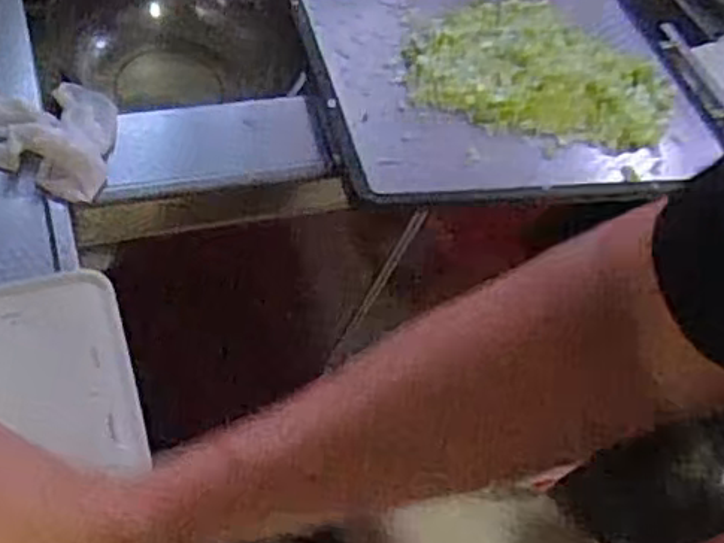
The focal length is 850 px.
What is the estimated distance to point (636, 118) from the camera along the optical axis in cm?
85.4

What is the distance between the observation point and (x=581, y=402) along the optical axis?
381mm

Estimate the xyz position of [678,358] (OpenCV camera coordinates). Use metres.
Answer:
(0.114, 0.029, 0.364)

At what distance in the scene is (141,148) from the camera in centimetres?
69.6

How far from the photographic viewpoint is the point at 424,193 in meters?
0.734

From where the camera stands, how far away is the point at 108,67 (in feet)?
3.368

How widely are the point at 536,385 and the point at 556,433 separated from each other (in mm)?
22

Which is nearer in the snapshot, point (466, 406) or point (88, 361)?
point (466, 406)

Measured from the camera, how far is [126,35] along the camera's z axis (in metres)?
1.023

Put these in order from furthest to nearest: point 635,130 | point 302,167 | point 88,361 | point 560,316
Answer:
point 635,130 → point 302,167 → point 88,361 → point 560,316

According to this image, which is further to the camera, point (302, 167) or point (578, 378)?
point (302, 167)

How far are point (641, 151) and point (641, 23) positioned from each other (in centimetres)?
20.9

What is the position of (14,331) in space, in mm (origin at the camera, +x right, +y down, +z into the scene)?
(-245, 45, 582)

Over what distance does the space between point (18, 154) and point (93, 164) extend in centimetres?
6.1

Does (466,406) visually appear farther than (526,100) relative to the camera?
No

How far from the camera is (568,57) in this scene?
33.75 inches

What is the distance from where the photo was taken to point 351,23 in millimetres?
838

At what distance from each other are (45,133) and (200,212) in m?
0.154

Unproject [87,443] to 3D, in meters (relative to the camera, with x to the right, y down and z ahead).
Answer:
(-0.180, 0.113, 0.559)

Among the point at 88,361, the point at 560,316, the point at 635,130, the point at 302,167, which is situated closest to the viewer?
the point at 560,316

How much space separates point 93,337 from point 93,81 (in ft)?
1.747

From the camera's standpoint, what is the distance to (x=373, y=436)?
14.98 inches

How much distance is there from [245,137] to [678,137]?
1.333 ft
